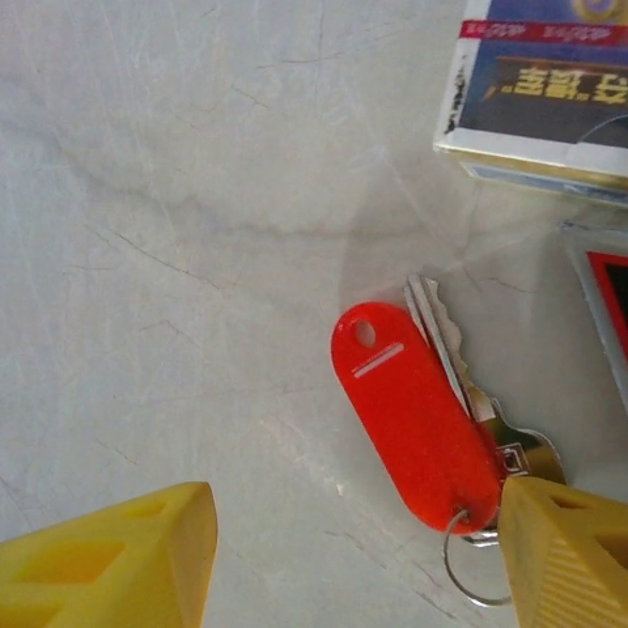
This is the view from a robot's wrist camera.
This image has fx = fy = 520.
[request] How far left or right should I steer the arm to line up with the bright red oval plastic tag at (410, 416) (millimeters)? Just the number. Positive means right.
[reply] +10
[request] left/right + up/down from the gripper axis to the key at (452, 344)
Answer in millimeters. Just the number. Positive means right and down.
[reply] (+19, -23)
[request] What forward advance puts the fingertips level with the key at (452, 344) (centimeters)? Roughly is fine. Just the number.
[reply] 2
